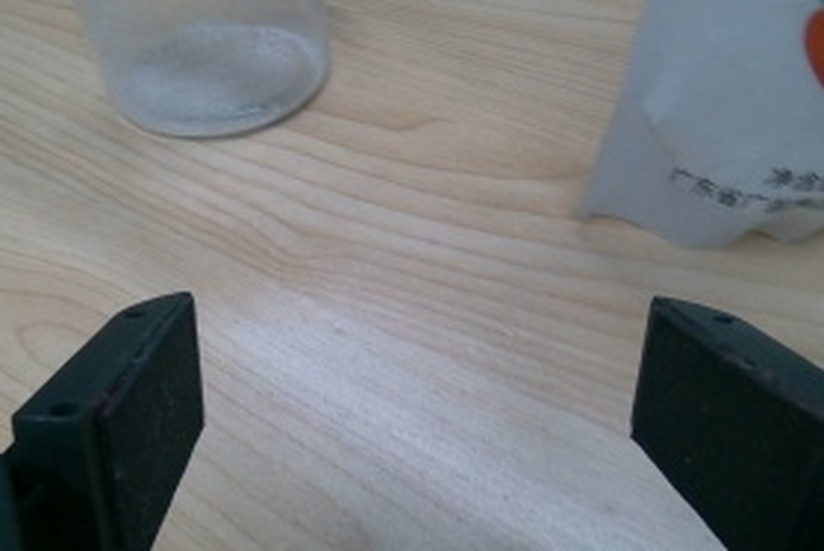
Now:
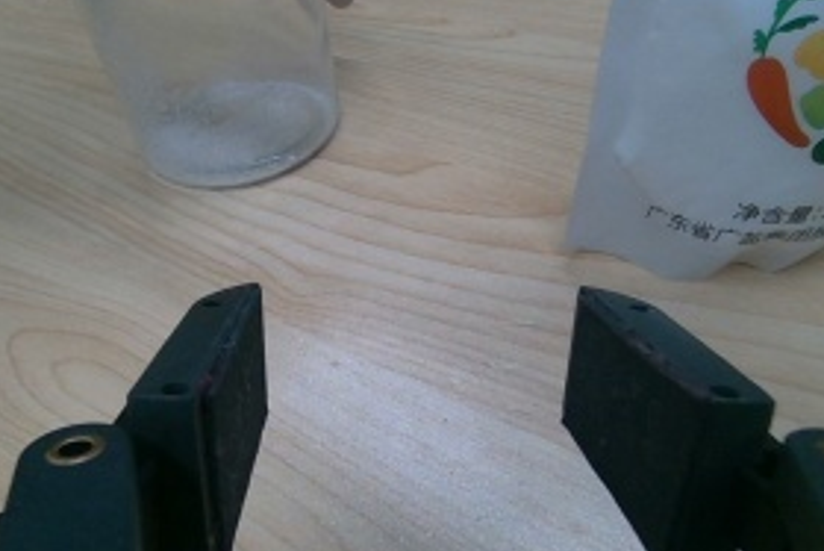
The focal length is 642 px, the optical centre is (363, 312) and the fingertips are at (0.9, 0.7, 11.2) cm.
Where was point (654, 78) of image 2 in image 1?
[700, 28]
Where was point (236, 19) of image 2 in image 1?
out of view
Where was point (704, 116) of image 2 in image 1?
[751, 72]
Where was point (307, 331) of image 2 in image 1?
[306, 295]
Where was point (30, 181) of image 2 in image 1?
out of view
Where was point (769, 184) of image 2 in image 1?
[808, 148]
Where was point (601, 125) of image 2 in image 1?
[632, 80]
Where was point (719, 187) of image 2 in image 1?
[755, 150]
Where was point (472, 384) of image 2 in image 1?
[489, 354]
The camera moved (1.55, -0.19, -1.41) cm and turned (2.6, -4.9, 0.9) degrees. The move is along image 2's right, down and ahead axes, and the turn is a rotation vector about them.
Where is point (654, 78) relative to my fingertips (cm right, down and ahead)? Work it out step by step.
Same point in image 1: (700, 28)
Lens distortion: small
Without the rotation = (700, 28) rotated by (-2.6, 4.9, -0.9) degrees = (761, 43)
Parallax in x = 761 − 654 = 107 px
Pixels from centre = 761 − 363 = 398 px
Depth = (focal length × move right − pixels from centre × move ahead) ÷ parallax = (642 × 1.55 − 398 × (-1.41)) ÷ 107 = (995.1 − (-561.18)) ÷ 107 = 1556.28 ÷ 107 = 14.5 cm
Right of the camera = (x − centre x) × depth ÷ focal length = (654 − 363) × 14.5 ÷ 642 = 6.6 cm
Down from the camera = (y − centre y) × depth ÷ focal length = (78 − 312) × 14.5 ÷ 642 = -5.3 cm
From the fingertips = (right, down, depth) − fingertips = (6.6, -5.3, 14.5) − (0.9, 0.7, 11.2) = (5.7, -6.0, 3.3) cm
Would the fingertips close on that exact spot? no
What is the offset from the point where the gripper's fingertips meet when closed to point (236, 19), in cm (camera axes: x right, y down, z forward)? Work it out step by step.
Same point in image 1: out of view, so can't triangulate
Depth ≈ 18.6 cm
Right of the camera = (x − centre x) × depth ÷ focal length = (236 − 363) × 18.6 ÷ 642 = -3.7 cm
Down from the camera = (y − centre y) × depth ÷ focal length = (19 − 312) × 18.6 ÷ 642 = -8.5 cm
From the fingertips = (right, down, depth) − fingertips = (-3.7, -8.5, 18.6) − (0.9, 0.7, 11.2) = (-4.6, -9.2, 7.4) cm
Would the fingertips close on that exact spot? no
